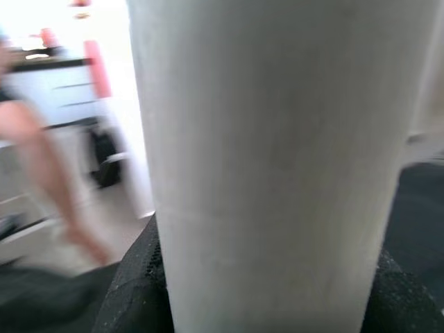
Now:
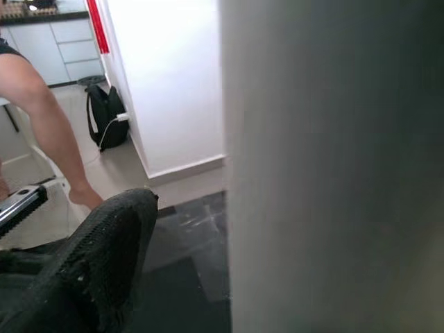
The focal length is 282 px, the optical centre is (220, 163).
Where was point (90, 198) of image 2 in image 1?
[84, 237]
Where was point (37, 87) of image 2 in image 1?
[31, 129]
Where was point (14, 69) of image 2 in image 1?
[12, 114]
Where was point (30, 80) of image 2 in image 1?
[26, 124]
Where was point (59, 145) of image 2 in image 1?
[52, 185]
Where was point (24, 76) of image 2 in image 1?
[21, 121]
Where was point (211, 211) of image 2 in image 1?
hidden
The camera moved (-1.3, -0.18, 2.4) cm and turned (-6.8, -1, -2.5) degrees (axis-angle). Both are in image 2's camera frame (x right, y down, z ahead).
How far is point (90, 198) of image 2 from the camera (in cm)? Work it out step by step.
Same point in image 1: (84, 237)
Lens distortion: small
Without the rotation = (84, 237) rotated by (6.8, 1, 2.5) degrees = (91, 196)
Disparity in y = 196 - 198 = -2 px, too small to triangulate
Depth by eye ≈ 103.1 cm
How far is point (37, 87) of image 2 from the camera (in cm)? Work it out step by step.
Same point in image 1: (31, 129)
Lens distortion: small
Without the rotation = (31, 129) rotated by (6.8, 1, 2.5) degrees = (36, 87)
Disparity in x = 36 - 37 = -1 px, too small to triangulate
Depth by eye ≈ 85.1 cm
